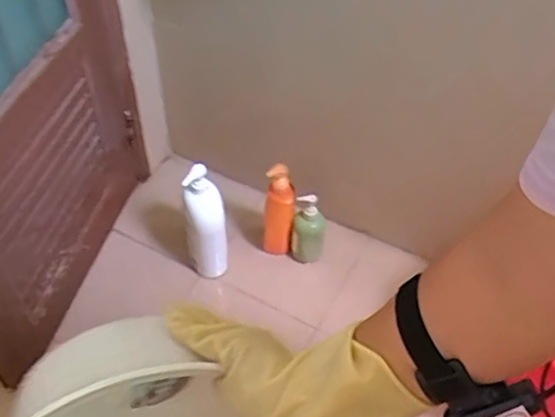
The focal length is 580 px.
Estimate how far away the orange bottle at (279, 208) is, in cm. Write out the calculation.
Endpoints: (281, 163), (276, 255)
True span ≈ 21.0 cm
Span in the image = sqrt((281 - 276)^2 + (255 - 163)^2) = 92 px
Distance = focal length * true span / span in the image = 580 * 21.0 / 92 = 132.4 cm
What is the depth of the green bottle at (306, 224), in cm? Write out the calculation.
Endpoints: (313, 194), (304, 263)
True span ≈ 16.0 cm
Span in the image = sqrt((313 - 304)^2 + (263 - 194)^2) = 70 px
Distance = focal length * true span / span in the image = 580 * 16.0 / 70 = 132.6 cm
